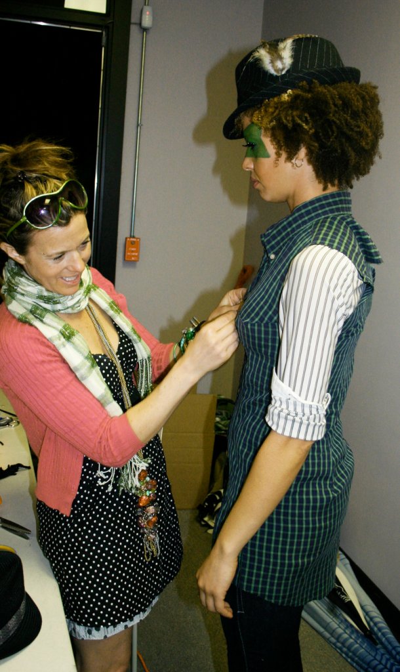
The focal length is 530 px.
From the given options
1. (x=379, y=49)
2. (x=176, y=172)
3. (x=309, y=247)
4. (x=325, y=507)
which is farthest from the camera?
(x=176, y=172)

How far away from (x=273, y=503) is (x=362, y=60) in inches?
74.1

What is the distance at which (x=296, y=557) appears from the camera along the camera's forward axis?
3.34 ft

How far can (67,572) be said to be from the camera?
46.1 inches

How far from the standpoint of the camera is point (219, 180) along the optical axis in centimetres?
328

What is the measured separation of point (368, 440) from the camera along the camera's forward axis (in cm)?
210

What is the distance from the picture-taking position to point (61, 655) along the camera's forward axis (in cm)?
91

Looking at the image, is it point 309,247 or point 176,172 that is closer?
point 309,247

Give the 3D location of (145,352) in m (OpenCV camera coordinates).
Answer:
(-0.15, 0.04, 1.41)

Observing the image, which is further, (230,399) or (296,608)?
(230,399)

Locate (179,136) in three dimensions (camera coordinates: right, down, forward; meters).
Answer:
(-0.12, -1.19, 3.17)

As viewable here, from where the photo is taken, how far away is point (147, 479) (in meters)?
1.30

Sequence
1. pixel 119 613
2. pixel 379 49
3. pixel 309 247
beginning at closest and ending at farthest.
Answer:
pixel 309 247
pixel 119 613
pixel 379 49

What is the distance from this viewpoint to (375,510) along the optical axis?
2.06 meters

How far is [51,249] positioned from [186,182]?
7.24ft

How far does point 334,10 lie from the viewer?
92.1 inches

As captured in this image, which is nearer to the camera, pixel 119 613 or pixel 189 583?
pixel 119 613

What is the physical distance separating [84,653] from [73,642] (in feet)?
0.19

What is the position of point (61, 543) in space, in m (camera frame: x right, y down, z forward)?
(-0.31, 0.46, 1.18)

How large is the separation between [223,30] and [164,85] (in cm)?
48

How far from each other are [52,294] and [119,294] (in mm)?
349

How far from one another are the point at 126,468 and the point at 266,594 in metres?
0.42

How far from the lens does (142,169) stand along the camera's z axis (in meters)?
3.16
